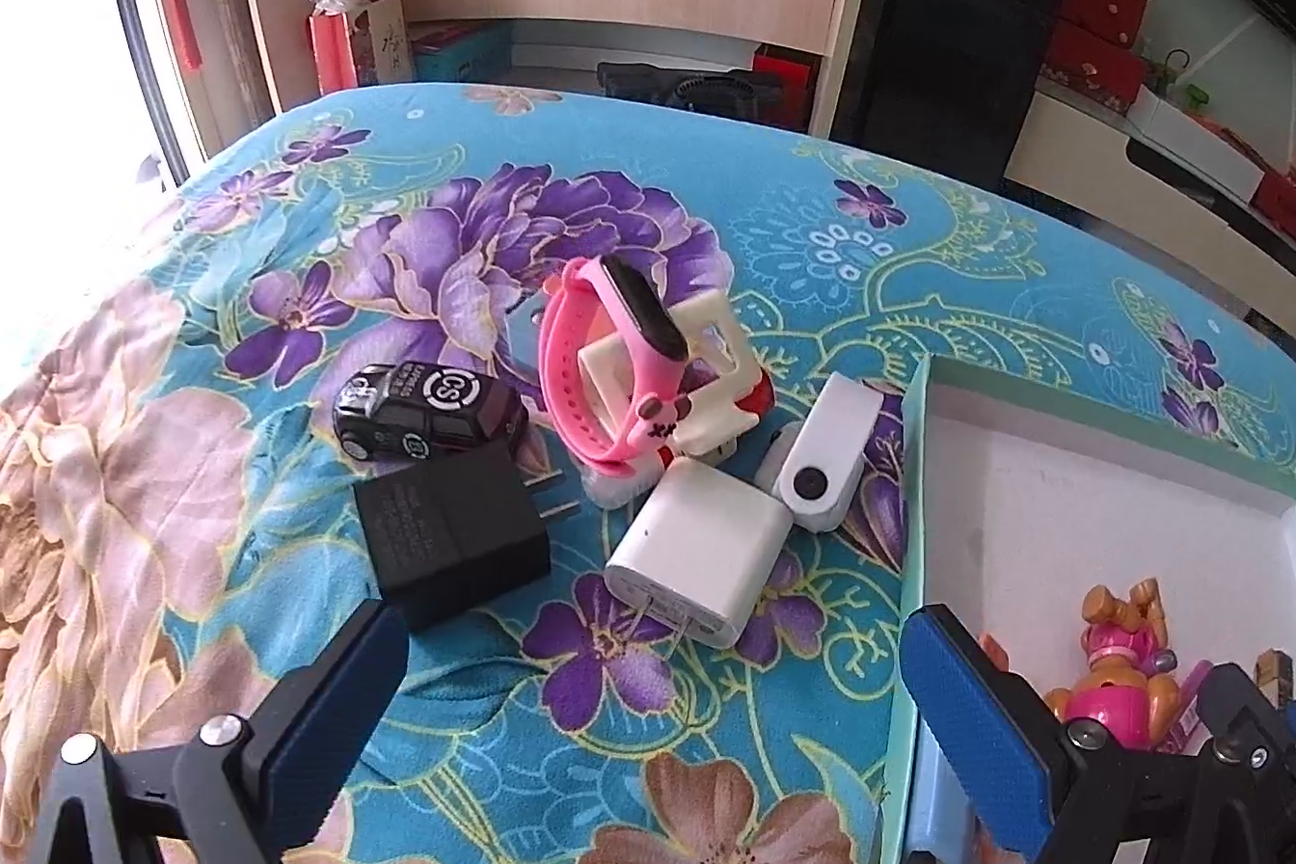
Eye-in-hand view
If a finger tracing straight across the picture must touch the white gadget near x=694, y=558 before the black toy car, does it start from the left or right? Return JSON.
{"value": "right"}
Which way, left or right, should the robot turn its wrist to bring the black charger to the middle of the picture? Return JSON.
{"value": "left"}
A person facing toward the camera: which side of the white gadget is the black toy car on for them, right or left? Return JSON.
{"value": "right"}
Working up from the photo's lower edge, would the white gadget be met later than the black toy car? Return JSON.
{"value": "no"}
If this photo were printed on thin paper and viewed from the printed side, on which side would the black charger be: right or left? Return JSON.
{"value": "left"}
